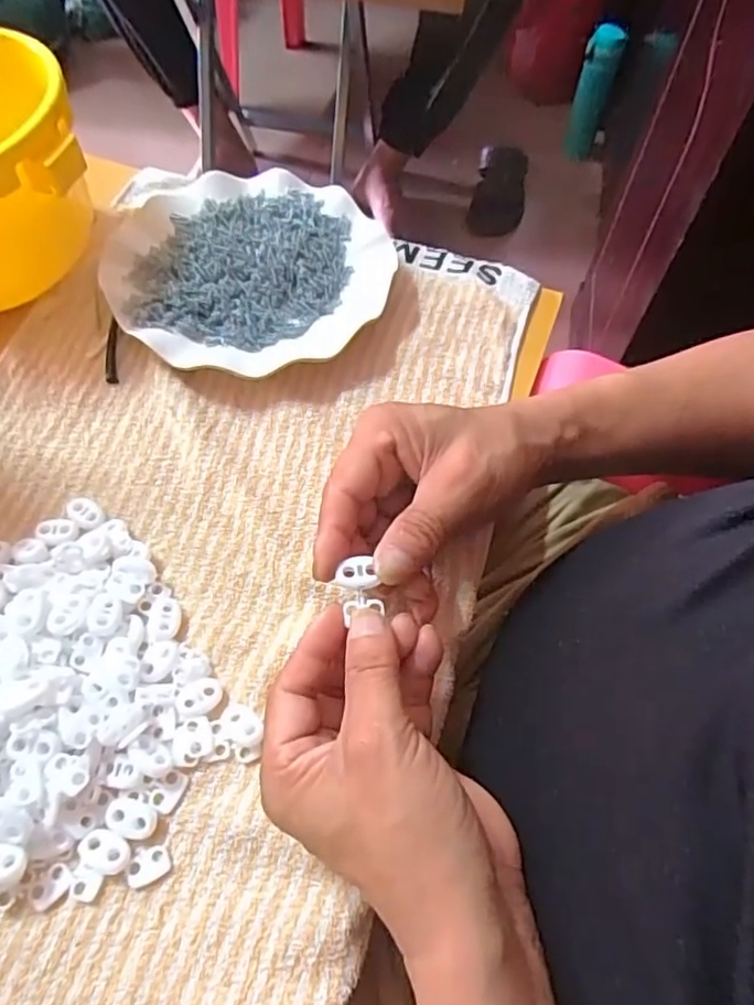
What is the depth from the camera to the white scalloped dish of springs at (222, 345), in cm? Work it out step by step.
Edges: (97, 273), (396, 273)
Real span across the view ≈ 20.6 cm
Apparent span = 396 − 97 = 299 px
Focal length ≈ 630 px
Distance = focal length × real span ÷ apparent span = 630 × 20.6 ÷ 299 = 43.4 cm
